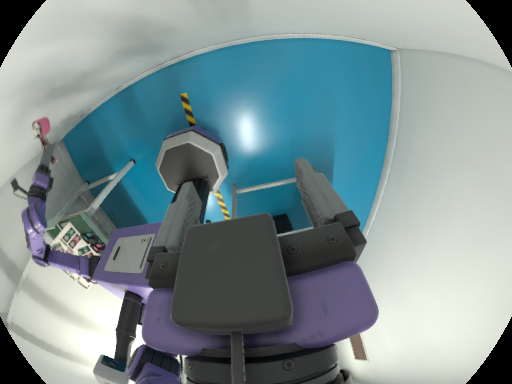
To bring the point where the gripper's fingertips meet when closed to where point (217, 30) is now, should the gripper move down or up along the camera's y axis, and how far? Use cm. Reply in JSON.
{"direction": "up", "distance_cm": 71.2}

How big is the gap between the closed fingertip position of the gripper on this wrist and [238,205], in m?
1.45

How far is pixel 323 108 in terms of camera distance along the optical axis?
1110 millimetres

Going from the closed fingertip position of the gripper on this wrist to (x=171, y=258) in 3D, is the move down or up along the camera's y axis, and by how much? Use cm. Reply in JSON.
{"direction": "down", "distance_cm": 4.1}

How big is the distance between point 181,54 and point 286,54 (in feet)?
2.19

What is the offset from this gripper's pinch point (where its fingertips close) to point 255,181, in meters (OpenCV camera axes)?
(0.006, -0.080, 1.291)

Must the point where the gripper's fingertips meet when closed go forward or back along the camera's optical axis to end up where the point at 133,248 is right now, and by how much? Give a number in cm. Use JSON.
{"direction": "forward", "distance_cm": 27.0}

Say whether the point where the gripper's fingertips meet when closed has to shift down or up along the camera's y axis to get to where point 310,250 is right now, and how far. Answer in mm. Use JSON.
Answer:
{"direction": "down", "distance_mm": 33}

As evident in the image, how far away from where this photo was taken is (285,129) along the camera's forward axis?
3.931 feet

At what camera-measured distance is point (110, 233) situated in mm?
1454

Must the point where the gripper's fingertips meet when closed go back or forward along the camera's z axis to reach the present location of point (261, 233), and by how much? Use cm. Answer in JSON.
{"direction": "back", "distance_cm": 10.8}

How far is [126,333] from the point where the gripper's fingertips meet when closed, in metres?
0.53

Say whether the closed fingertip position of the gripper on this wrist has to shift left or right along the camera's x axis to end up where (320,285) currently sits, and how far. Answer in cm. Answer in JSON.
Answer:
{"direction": "right", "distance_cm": 3.3}

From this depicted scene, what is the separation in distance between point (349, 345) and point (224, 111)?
16.412ft

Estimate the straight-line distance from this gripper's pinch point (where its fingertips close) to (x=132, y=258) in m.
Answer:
0.48

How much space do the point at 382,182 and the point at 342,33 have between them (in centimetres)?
151.1

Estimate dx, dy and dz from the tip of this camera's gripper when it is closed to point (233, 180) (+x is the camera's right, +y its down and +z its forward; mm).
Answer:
(-178, -87, 1266)

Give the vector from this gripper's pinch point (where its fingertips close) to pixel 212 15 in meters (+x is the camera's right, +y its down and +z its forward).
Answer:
(-0.138, -0.593, 0.190)

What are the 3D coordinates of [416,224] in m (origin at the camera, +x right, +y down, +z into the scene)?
(1.466, 0.297, 1.058)

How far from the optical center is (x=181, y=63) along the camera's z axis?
0.83 meters
